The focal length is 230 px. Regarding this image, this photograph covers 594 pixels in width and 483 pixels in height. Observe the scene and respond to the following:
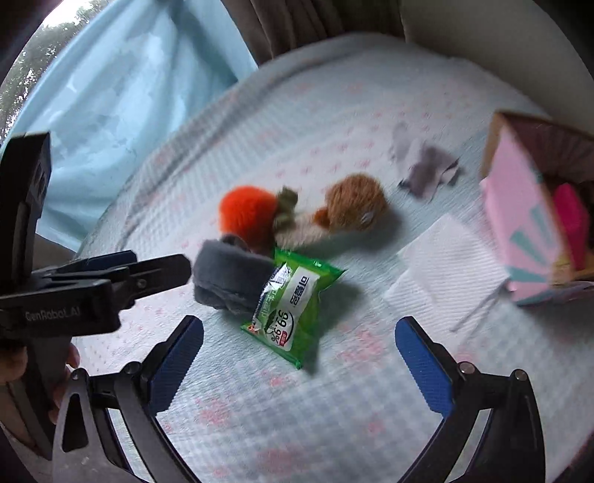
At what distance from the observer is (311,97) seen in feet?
1.20

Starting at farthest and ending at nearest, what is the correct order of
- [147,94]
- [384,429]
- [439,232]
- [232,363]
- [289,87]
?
[147,94]
[289,87]
[232,363]
[439,232]
[384,429]

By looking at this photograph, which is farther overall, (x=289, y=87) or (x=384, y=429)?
(x=289, y=87)

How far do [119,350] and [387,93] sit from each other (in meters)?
0.69

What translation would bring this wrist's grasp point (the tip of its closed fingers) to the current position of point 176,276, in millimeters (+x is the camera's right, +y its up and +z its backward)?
(-71, 24, 12)

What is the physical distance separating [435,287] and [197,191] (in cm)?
39.1

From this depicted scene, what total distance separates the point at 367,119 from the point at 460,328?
311mm

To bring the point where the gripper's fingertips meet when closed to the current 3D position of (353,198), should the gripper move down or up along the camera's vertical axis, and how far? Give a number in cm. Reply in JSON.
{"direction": "up", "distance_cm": 8.8}

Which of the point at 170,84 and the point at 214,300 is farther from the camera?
the point at 170,84

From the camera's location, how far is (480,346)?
0.487 feet

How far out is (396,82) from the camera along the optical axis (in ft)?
1.03

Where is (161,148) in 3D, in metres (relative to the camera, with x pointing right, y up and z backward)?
(-0.327, 0.253, -0.428)

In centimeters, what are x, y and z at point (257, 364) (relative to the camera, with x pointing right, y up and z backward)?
(-4.4, -11.9, -22.5)

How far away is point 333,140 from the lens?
0.994 feet

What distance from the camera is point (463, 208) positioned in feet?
0.67

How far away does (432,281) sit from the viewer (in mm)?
191

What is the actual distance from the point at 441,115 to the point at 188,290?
0.47m

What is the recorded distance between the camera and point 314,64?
0.40 metres

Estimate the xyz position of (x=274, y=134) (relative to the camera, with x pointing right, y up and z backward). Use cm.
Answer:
(-4.1, 20.8, -35.5)

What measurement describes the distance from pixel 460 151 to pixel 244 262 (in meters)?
0.30

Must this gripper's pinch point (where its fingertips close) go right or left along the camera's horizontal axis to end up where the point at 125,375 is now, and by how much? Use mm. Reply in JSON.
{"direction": "left", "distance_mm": 65}

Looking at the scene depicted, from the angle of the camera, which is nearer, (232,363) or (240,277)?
(240,277)

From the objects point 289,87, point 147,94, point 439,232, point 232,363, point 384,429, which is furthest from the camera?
point 147,94

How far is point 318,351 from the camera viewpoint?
0.21 metres

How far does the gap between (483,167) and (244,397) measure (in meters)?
0.39

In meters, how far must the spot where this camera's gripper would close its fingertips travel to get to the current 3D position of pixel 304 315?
0.07

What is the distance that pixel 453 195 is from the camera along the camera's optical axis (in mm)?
212
